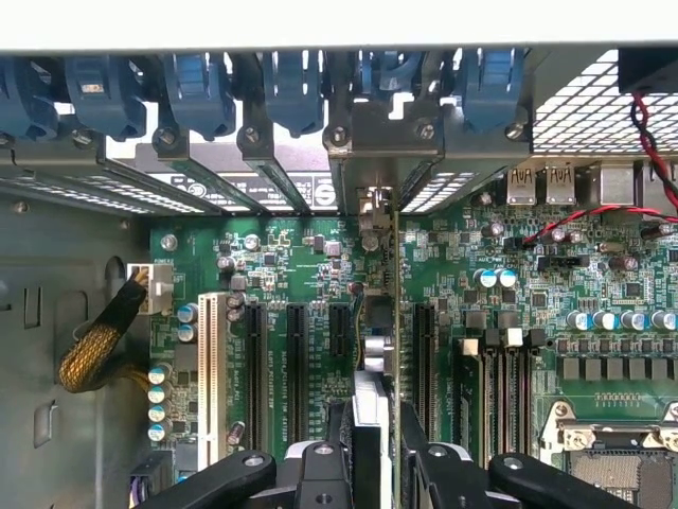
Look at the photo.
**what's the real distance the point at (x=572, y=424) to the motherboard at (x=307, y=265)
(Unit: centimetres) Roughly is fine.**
The distance is about 15 cm.

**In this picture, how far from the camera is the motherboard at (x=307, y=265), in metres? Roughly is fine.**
I'd say 0.21 m.

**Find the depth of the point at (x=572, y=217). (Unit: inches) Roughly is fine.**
Around 7 in.

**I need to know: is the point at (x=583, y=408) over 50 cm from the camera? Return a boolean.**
false

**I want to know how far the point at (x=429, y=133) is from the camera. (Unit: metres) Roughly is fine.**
It's about 0.10 m away.

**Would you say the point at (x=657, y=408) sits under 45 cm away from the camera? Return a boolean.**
true

